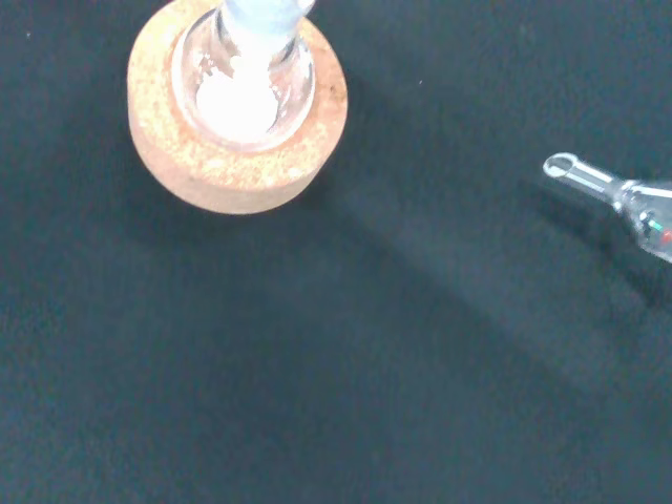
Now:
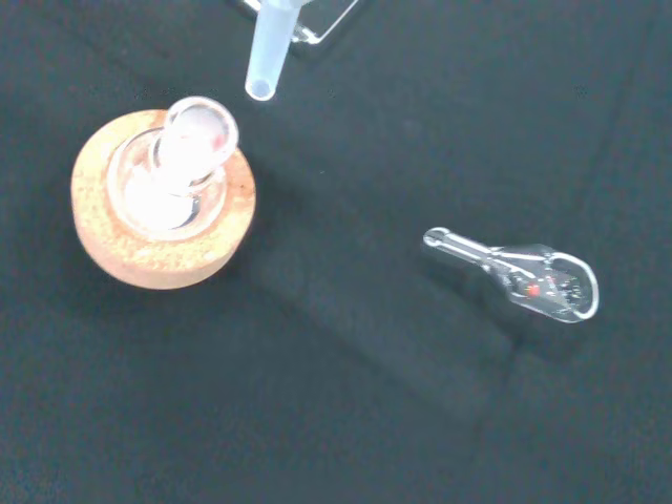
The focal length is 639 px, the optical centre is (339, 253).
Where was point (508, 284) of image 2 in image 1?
[642, 227]
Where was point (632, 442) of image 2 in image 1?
out of view
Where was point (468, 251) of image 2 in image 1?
[598, 184]
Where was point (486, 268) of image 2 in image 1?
[617, 207]
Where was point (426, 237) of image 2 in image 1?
[547, 166]
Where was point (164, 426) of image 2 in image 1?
[234, 377]
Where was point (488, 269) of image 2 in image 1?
[619, 208]
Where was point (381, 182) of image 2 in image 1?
[491, 98]
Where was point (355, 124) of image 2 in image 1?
[461, 26]
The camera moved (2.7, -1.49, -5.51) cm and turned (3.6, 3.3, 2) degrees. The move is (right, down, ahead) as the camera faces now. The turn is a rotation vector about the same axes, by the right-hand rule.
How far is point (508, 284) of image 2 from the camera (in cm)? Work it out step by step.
Same point in image 1: (642, 227)
Lens distortion: small
With the camera's turn undone = (642, 227) rotated by (-3.6, -3.3, -2) degrees = (597, 258)
Shift in x = 597 - 508 = 89 px
Pixels from centre = 597 - 339 = 258 px
Depth = (focal length · move right - pixels from centre · move ahead) / shift = (639 · 2.7 - 258 · (-5.51)) / 89 = (1725.3 - (-1421.58)) / 89 = 3146.88 / 89 = 35.4 cm
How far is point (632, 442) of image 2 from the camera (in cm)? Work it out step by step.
Same point in image 1: out of view, so can't triangulate
Depth by eye ≈ 36.3 cm
